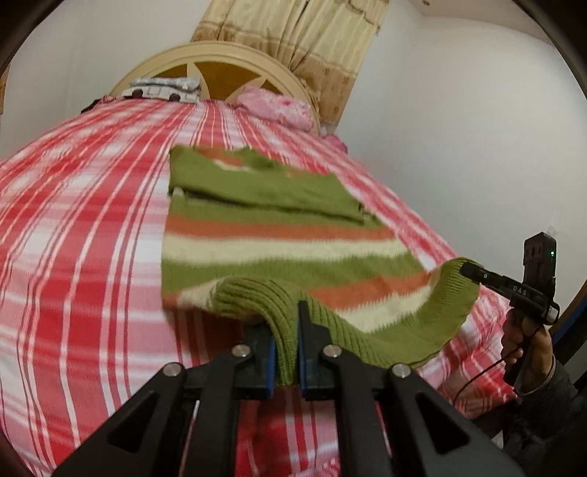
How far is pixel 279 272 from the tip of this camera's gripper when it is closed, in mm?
113

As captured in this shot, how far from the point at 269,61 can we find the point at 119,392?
205.0 centimetres

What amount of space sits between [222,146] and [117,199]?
0.361 metres

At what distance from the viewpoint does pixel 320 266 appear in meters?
0.274

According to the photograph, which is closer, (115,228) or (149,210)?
(115,228)

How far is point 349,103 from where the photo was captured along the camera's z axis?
5.937 ft

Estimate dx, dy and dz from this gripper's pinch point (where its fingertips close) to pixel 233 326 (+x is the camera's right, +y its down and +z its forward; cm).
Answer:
(-4.6, 3.0, 5.1)

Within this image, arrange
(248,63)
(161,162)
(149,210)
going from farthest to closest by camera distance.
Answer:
(248,63) > (161,162) > (149,210)

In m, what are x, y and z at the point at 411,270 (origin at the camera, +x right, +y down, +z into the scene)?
(0.218, 0.036, 0.352)

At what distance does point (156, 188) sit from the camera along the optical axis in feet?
0.990

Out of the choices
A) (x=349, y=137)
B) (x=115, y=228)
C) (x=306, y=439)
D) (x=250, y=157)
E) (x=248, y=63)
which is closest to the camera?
(x=306, y=439)

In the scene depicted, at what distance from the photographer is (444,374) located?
21.9cm

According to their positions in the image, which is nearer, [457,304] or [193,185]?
[457,304]

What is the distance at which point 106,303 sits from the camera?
14.3cm

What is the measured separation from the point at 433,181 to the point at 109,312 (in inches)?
74.00

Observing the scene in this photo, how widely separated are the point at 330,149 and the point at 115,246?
119.4 cm

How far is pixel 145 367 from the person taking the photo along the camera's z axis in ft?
0.413

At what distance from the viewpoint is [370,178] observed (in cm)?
92.5

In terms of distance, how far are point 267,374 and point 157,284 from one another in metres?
0.160

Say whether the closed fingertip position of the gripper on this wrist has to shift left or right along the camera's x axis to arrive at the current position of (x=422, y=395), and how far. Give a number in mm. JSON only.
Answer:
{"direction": "right", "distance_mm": 43}

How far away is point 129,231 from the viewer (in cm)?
21.4

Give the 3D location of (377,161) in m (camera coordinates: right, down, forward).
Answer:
(0.898, -0.887, 1.987)

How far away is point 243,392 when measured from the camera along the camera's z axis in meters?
0.063

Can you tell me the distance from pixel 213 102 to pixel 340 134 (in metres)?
1.286

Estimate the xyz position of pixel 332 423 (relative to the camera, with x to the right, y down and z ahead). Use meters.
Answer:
(0.037, 0.144, 0.143)

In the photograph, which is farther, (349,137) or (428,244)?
(349,137)

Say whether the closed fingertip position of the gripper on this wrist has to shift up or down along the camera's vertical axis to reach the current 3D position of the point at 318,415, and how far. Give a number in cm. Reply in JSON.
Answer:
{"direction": "down", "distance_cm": 9.9}
